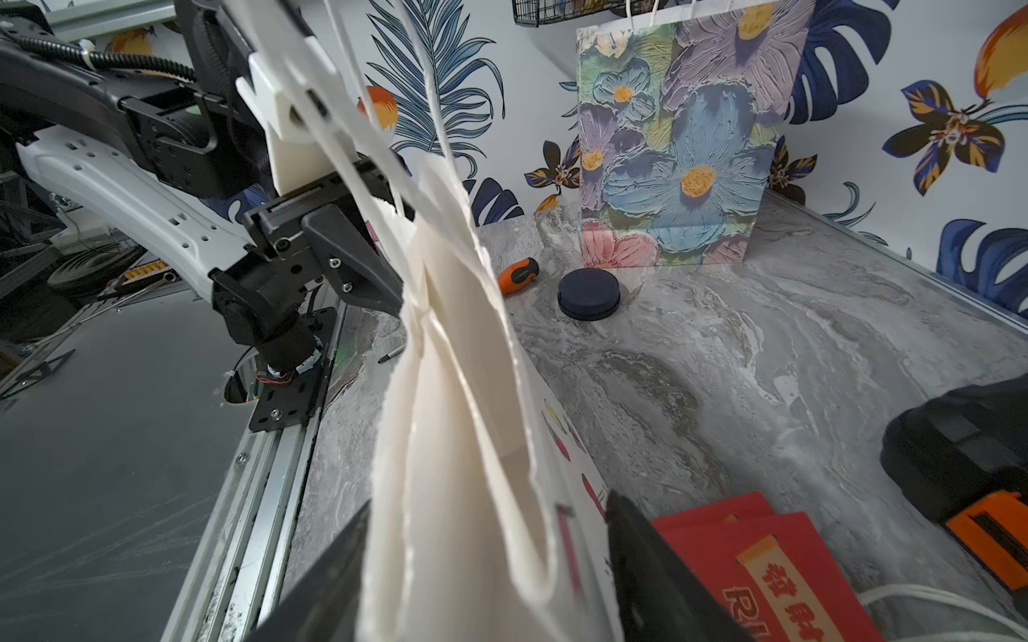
The orange screwdriver at 519,275, as compared with the bag at 683,88, is found further to the left in the image.
Toward the dark round lid at 587,292, the bag at 683,88 must move in the image in this vertical direction: down.
In this shot, the vertical image direction of the bag at 683,88 with respect to the orange screwdriver at 519,275 is up.
